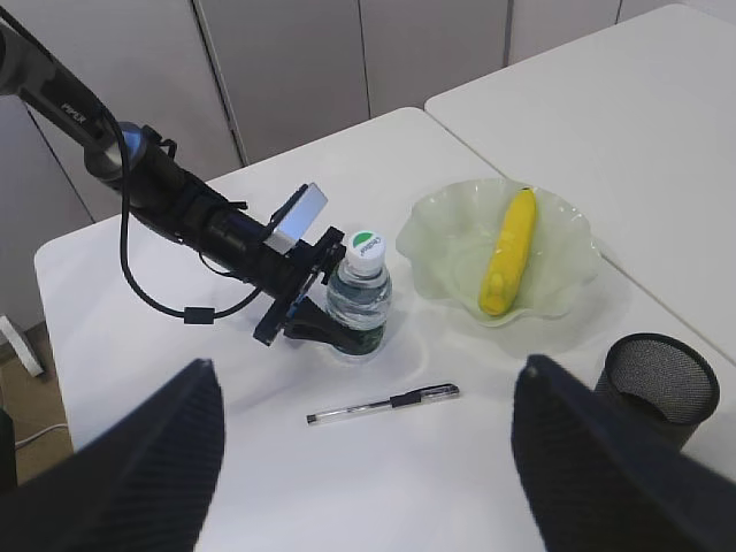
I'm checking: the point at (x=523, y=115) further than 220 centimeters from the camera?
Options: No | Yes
No
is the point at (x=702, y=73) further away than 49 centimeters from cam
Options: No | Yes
Yes
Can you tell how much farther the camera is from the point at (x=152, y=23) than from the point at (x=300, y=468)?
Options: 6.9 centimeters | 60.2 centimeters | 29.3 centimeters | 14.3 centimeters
60.2 centimeters
